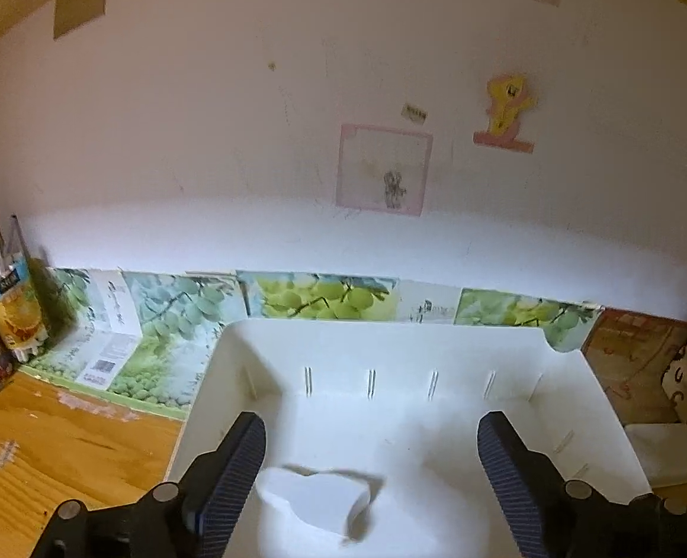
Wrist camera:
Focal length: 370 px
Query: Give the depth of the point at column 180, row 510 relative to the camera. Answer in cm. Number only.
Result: 6.4
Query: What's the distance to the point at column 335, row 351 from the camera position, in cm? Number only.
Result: 31.1
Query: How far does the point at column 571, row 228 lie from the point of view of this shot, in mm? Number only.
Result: 275
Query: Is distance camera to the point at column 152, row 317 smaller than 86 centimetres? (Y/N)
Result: Y
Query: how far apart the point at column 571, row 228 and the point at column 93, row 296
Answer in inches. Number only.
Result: 21.3
